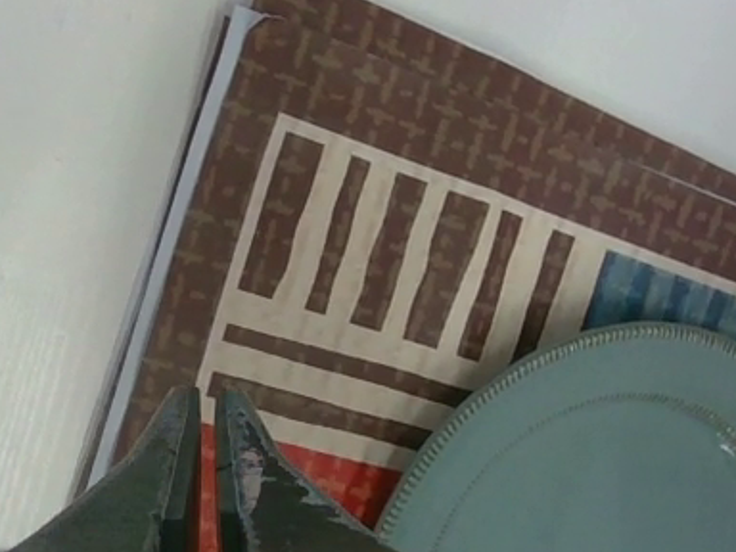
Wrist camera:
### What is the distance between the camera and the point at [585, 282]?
Around 0.333 metres.

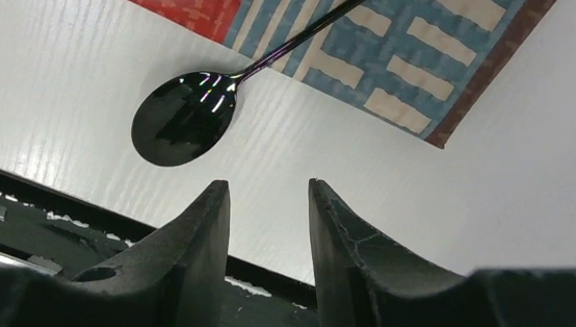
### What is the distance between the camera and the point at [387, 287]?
Around 0.063 metres.

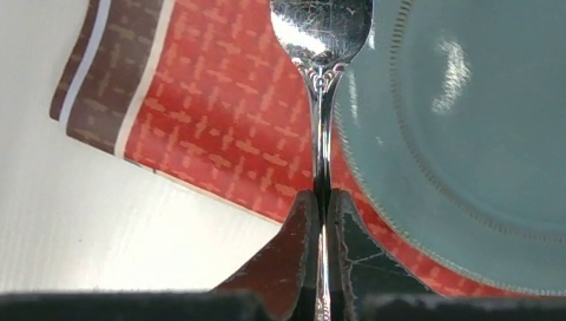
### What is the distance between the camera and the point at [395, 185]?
Around 0.230 metres.

